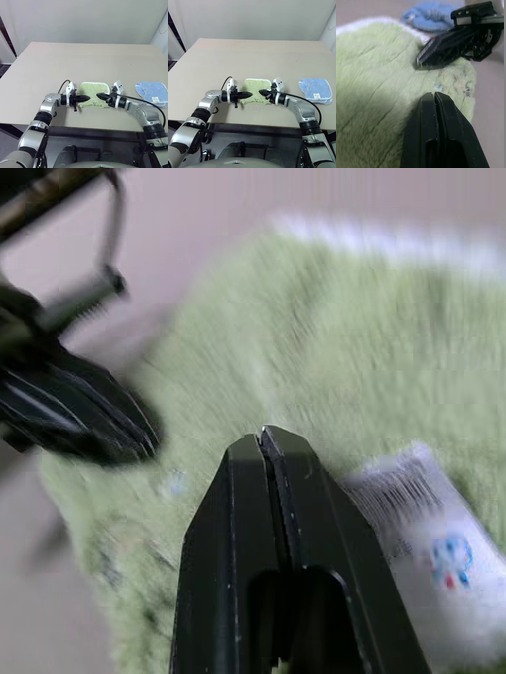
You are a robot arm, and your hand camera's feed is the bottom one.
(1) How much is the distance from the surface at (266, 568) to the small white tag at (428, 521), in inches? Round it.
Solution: 2 inches
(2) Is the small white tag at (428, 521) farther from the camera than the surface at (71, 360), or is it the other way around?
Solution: The surface at (71, 360)
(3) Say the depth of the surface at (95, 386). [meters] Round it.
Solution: 0.14 meters
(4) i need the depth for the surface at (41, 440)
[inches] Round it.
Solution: 5 inches
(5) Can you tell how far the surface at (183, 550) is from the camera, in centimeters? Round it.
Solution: 7 centimeters
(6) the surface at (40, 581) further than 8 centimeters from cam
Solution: Yes
